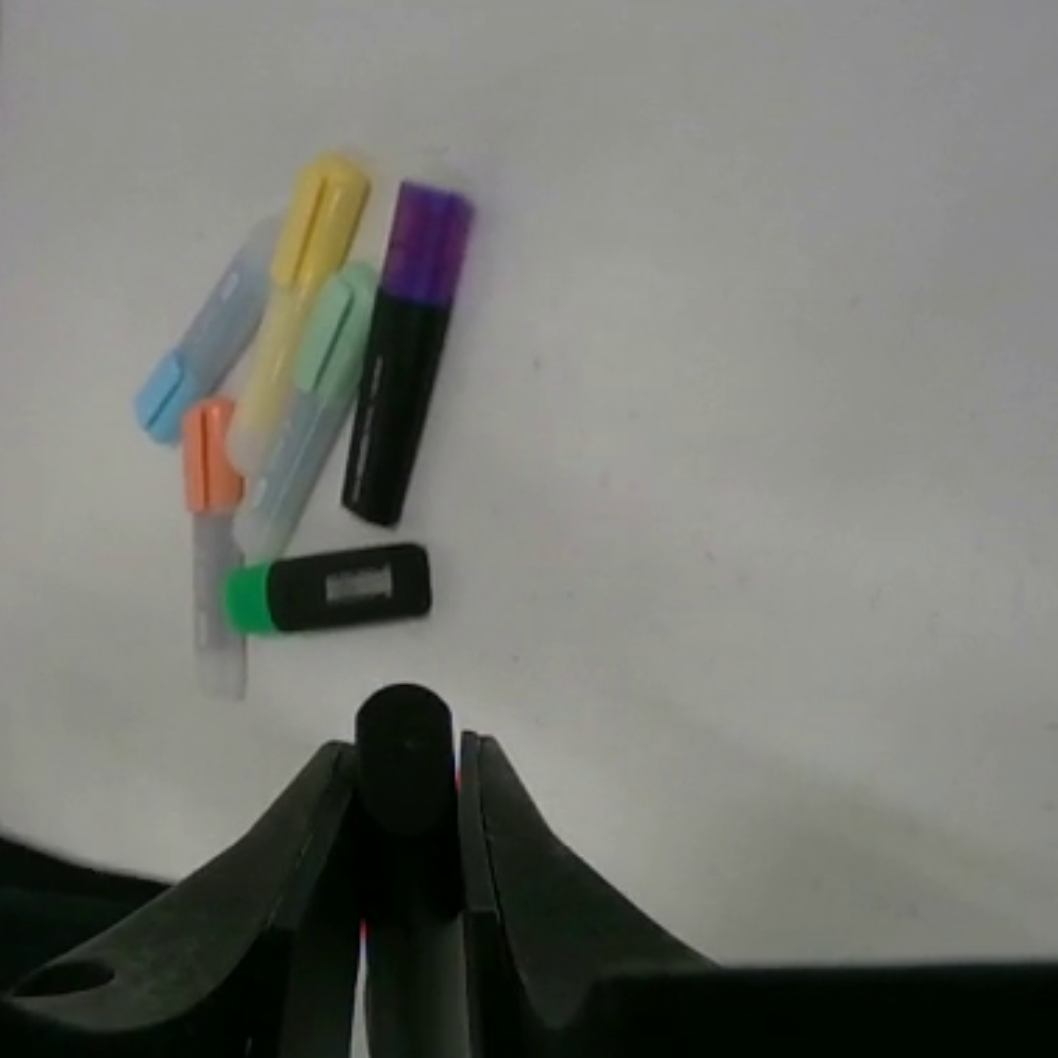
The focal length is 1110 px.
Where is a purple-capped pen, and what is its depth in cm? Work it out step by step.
Pixel: (408, 358)
Opposite edges: (367, 520), (439, 187)
Span in pixels = √((439 − 367)² + (520 − 187)²) = 341 px
Actual span ≈ 10.3 cm
Distance from the camera = focal length × actual span ÷ span in pixels = 1110 × 10.3 ÷ 341 = 33.5 cm
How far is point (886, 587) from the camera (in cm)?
23.6
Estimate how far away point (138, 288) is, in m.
0.489
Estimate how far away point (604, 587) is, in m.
0.296
